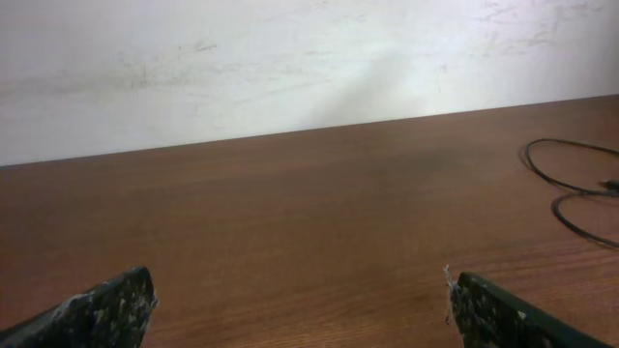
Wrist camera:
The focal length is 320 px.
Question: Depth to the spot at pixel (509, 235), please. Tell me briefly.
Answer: Looking through the camera, the spot at pixel (509, 235) is about 347 millimetres away.

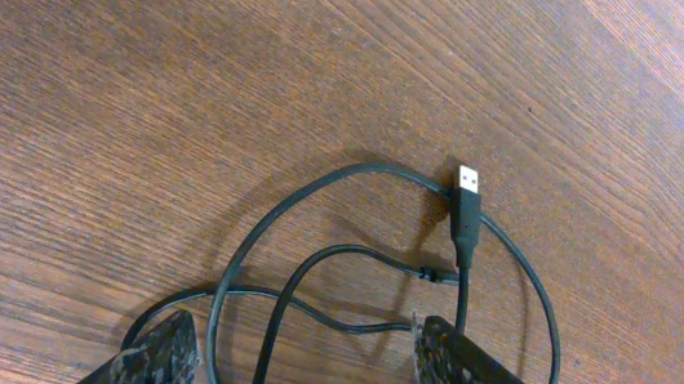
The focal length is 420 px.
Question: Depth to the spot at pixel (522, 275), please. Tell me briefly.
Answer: Looking through the camera, the spot at pixel (522, 275) is about 235 millimetres away.

